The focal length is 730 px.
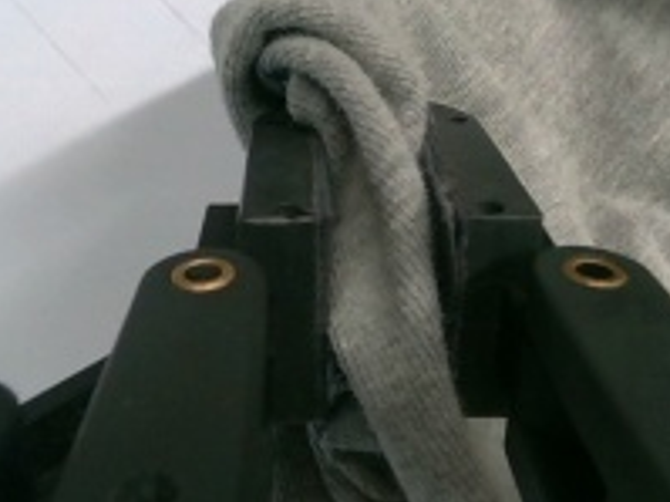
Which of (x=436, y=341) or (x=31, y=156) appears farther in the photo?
(x=31, y=156)

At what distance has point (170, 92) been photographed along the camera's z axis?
0.578ft

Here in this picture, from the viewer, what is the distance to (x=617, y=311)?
0.07m

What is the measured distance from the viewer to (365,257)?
3.92 inches

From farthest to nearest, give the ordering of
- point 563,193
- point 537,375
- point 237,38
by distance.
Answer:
point 563,193, point 237,38, point 537,375

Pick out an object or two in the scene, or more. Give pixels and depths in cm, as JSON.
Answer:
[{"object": "cloth", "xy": [617, 96], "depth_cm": 14.4}]

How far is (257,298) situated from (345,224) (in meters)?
0.03

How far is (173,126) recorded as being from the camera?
0.17 m

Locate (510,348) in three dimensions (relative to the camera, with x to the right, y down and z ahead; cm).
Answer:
(2.0, 1.1, 8.6)

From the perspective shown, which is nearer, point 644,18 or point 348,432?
point 348,432

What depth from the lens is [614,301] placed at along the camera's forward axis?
7.3cm

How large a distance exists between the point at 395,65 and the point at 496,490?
60 mm

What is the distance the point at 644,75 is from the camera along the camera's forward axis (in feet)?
0.47

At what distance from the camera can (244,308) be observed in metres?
0.07

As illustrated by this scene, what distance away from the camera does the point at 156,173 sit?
16.7 centimetres

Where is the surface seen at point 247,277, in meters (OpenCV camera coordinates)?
(-0.009, 0.003, 0.077)
